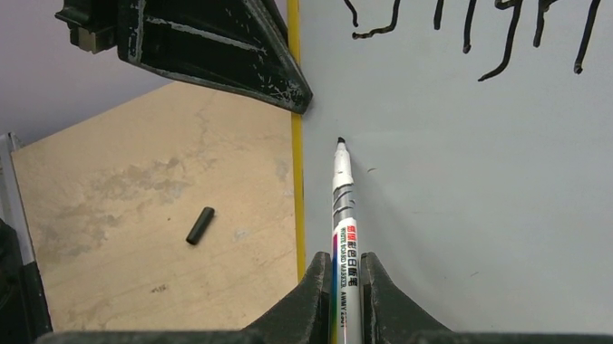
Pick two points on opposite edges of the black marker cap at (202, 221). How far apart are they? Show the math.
True size ≈ 4.3 cm
Edges: (190, 243), (211, 207)
Size in pixels = √((211 − 190)² + (243 − 207)²) = 42 px
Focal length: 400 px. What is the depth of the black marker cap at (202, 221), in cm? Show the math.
Distance = focal length × true size ÷ size in pixels = 400 × 4.3 ÷ 42 = 41.0 cm
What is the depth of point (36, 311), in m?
0.357
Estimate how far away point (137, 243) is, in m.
0.397
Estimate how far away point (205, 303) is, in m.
0.346
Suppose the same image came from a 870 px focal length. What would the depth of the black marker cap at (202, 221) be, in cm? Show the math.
Distance = focal length × true size ÷ size in pixels = 870 × 4.3 ÷ 42 = 89.1 cm
